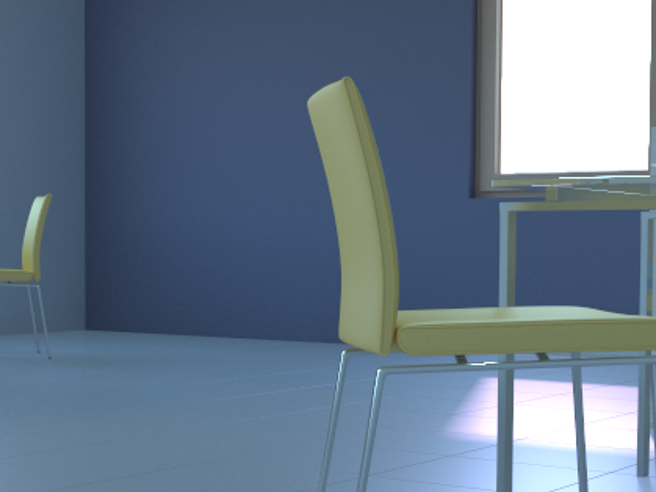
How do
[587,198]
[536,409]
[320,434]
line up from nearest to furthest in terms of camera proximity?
[587,198] → [320,434] → [536,409]

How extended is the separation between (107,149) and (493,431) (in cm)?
466

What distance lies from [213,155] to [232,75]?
43cm

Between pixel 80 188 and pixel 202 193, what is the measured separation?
0.87 metres

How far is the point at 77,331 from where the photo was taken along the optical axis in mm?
7803

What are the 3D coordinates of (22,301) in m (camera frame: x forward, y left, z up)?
(7.53, 1.67, -0.30)

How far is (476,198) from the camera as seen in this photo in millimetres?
6580

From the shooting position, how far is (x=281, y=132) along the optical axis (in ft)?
23.5

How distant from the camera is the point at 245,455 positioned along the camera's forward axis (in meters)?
3.16

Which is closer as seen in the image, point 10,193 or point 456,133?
point 456,133

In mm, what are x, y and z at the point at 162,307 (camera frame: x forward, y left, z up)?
(7598, 912, -340)

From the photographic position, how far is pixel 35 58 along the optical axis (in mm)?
7619

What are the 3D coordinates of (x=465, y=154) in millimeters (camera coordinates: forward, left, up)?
(6541, -642, 426)

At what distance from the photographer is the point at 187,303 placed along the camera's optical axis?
7498 millimetres

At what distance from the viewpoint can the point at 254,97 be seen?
725cm

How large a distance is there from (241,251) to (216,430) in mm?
3728

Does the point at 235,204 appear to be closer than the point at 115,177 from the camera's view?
Yes

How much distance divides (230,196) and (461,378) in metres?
2.55

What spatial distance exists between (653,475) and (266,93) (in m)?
4.57

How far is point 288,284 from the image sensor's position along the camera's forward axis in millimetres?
7115

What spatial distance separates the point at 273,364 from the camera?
223 inches

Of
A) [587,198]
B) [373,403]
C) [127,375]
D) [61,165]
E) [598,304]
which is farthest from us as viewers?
[61,165]

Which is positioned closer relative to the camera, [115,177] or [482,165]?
[482,165]
